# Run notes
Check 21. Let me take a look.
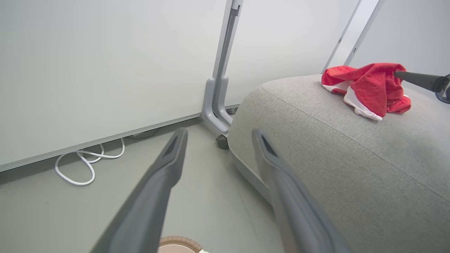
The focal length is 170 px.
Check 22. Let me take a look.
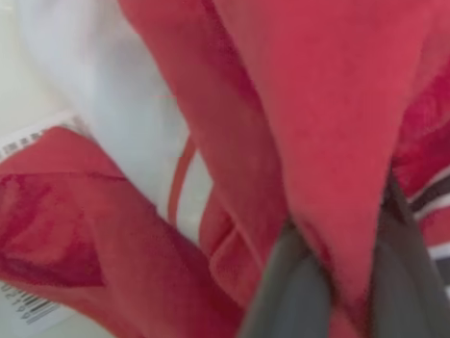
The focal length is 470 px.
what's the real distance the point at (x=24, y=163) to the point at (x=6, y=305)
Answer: 5.1 cm
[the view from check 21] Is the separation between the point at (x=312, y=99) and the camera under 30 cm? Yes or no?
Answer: no
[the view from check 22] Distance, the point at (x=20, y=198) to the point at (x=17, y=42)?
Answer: 5.2 cm
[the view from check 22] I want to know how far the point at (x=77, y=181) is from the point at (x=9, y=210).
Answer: 2.1 cm
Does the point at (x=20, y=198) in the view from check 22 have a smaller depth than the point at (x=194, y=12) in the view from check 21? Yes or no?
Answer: yes
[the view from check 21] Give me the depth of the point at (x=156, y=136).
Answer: 68.5 cm
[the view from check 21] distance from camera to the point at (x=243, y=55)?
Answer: 73.7 cm
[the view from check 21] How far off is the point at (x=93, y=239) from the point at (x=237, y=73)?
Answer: 72.5 cm
